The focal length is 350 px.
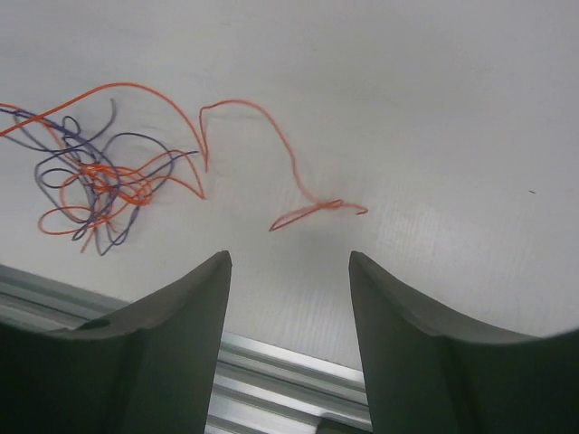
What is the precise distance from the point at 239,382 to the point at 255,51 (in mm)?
300

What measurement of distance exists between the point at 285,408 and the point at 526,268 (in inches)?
9.43

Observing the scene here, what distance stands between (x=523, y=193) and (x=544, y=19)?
0.144m

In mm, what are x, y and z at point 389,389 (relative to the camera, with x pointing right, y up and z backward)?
(25, -45, -89)

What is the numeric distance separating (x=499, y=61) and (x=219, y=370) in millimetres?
364

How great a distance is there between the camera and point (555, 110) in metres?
0.295

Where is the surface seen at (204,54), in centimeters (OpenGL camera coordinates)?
(-8.0, 14.5, -32.7)

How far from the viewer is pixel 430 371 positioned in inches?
2.51

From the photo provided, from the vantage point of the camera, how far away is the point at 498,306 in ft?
0.968

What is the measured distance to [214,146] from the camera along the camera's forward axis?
0.325 meters

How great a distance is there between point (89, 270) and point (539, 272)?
0.402 metres

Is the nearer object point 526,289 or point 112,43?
point 526,289

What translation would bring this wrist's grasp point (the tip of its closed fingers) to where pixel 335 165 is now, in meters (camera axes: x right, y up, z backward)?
(0.039, 0.059, -0.163)

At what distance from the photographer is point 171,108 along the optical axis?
1.082ft

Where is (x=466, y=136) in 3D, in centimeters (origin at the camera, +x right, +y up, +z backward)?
(14.7, 6.5, -30.1)

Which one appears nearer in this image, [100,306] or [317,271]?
[317,271]

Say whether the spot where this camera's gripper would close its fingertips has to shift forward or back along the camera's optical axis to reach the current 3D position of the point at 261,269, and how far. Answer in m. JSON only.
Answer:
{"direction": "forward", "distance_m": 0.170}

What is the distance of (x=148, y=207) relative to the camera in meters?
0.331

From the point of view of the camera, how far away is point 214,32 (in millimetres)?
326

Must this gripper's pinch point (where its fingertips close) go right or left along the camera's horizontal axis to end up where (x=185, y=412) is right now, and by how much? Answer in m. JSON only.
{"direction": "left", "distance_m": 0.026}

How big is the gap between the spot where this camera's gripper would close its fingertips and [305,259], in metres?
0.168

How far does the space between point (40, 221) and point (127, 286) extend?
10.8 centimetres

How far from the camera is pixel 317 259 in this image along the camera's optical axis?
314 millimetres

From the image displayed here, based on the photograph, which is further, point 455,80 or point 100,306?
point 100,306

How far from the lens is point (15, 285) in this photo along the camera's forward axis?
34.9cm
